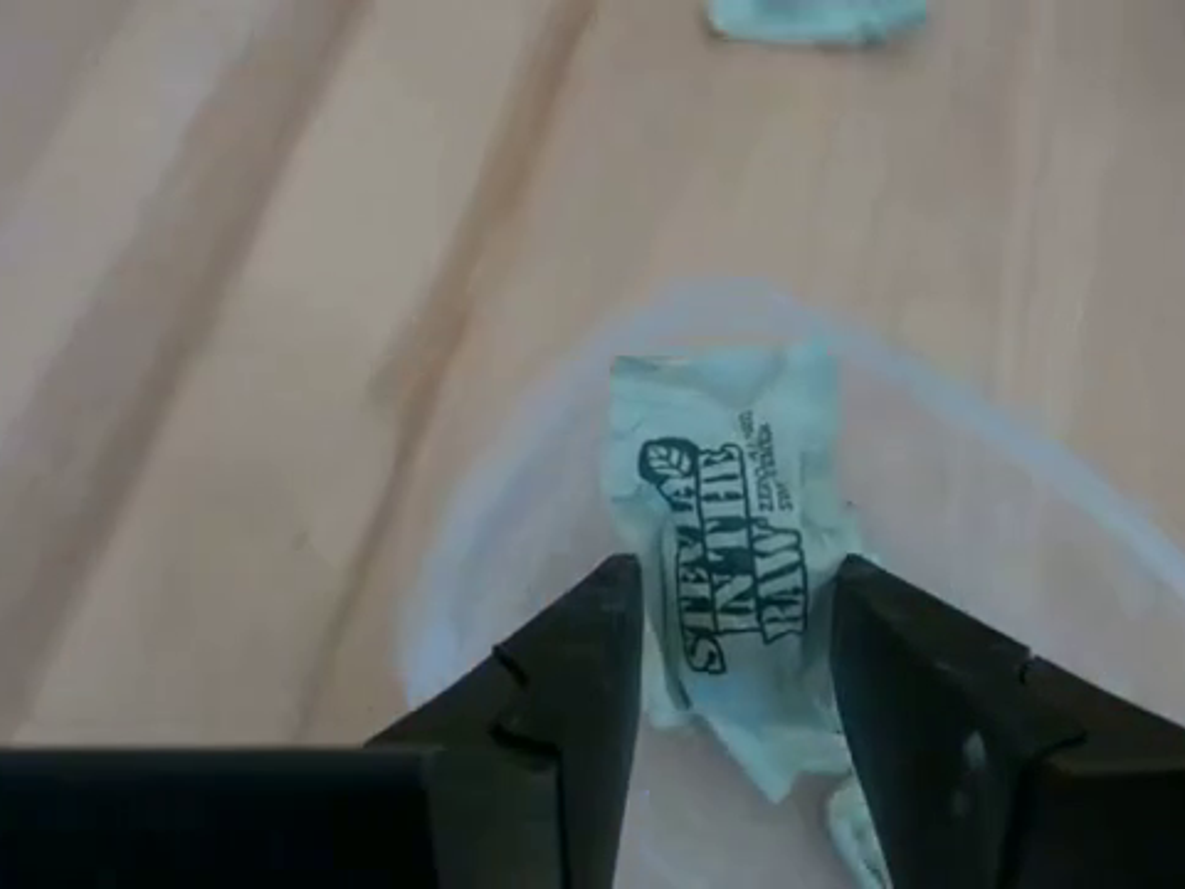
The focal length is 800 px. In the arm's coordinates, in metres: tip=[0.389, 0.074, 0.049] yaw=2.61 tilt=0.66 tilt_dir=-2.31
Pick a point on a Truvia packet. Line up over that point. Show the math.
Truvia packet: at (739, 556)
Where the gripper would land: (730, 590)
Error right in the image ≈ 0.000 m
Error up in the image ≈ 0.004 m
Image right, in the arm's axes = (cos(yaw), sin(yaw)) = (cos(2.61), sin(2.61)) = (-0.862, 0.507)
Image up, in the arm's axes = (-sin(yaw), cos(yaw)) = (-0.507, -0.862)
Move = error right * image right + error up * image up = 0.000 * (-0.862, 0.507) + 0.004 * (-0.507, -0.862) = (-0.002, -0.003) m
New position = tip + move = (0.389, 0.074) + (-0.002, -0.003) = (0.387, 0.071) m
Distance to move = sqrt((-0.002)^2 + (-0.003)^2) = 0.004 m
Lined up before moving (within 0.02 m)? 0.004 < 0.02, so yes
